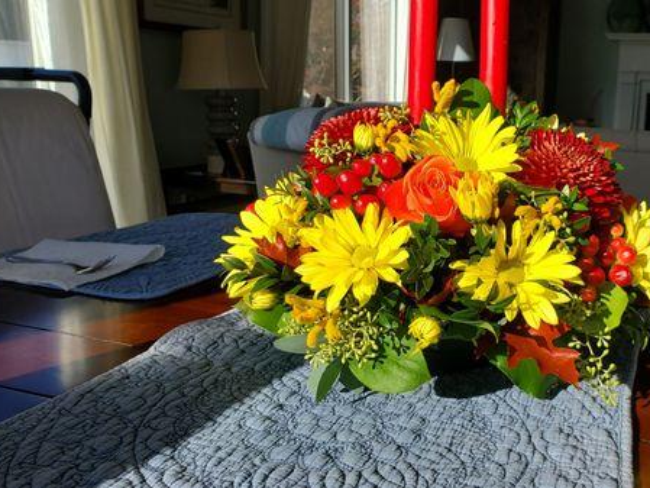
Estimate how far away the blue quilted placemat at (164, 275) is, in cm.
102.3
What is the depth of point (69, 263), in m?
0.927
